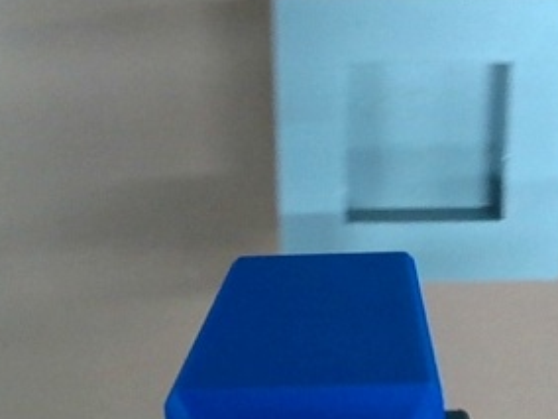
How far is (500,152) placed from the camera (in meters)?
0.235

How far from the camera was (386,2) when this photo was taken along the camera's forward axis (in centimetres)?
22.0

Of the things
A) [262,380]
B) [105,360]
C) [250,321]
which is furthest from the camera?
[105,360]

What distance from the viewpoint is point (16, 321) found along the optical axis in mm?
342

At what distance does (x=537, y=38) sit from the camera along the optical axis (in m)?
0.221

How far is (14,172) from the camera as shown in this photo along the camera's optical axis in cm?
32.4

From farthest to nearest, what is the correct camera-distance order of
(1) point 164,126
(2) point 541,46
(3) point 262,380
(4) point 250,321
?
(1) point 164,126 > (2) point 541,46 > (4) point 250,321 > (3) point 262,380

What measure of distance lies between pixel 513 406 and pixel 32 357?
21.5 cm

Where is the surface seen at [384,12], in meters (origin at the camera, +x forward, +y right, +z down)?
(0.221, 0.031, -0.059)

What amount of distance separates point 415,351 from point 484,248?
4.28 inches

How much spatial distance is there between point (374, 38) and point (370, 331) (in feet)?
0.350

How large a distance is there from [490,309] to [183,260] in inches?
5.31

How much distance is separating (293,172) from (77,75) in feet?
0.402

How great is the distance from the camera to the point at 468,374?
1.109 ft

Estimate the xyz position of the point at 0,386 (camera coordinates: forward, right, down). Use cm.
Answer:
(35.1, -12.0, 7.7)

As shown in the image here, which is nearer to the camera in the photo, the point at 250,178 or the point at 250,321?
the point at 250,321

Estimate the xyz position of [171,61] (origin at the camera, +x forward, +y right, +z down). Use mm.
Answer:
(307, -42, -59)

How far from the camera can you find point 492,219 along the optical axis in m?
0.236

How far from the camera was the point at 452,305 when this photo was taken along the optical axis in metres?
0.330

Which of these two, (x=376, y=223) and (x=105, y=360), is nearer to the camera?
(x=376, y=223)

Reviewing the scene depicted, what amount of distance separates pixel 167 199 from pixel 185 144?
0.025m

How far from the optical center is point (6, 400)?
35.3cm
